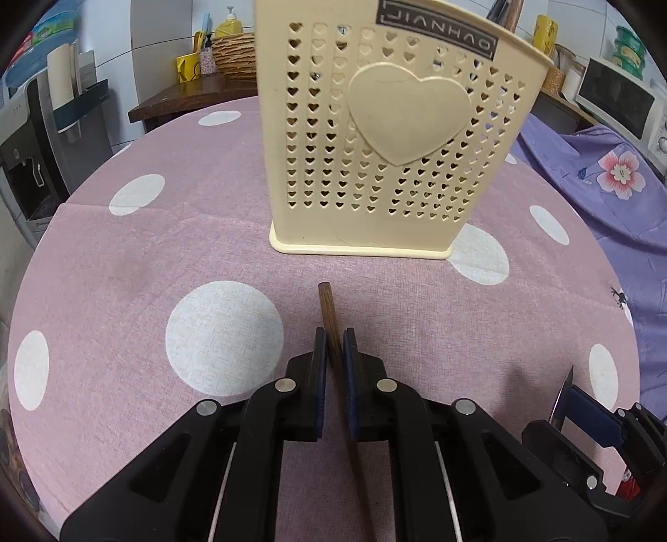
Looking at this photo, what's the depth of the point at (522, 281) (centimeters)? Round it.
Around 17cm.
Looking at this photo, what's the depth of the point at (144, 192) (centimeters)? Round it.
Around 20cm.
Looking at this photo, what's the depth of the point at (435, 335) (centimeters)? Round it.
Around 14cm.
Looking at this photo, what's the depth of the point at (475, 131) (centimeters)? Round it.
Around 10cm.
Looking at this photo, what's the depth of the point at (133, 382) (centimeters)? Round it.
Around 10cm.
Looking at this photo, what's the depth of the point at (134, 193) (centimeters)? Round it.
Around 19cm.
